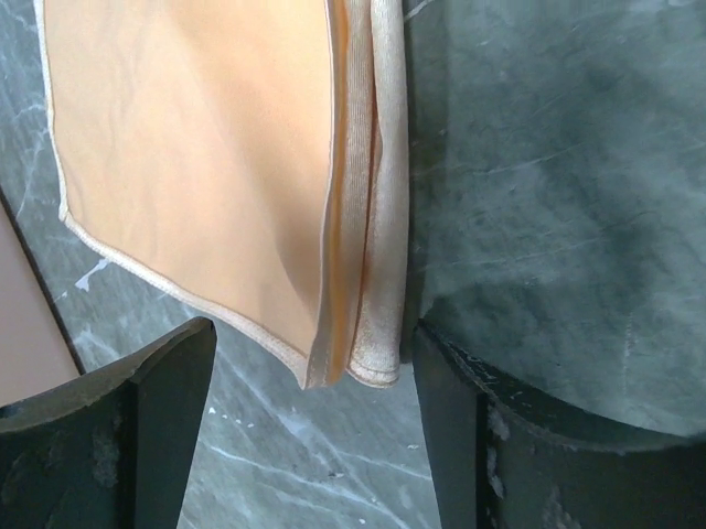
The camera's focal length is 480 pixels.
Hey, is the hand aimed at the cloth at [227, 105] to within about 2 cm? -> No.
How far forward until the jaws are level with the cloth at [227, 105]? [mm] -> 82 mm.
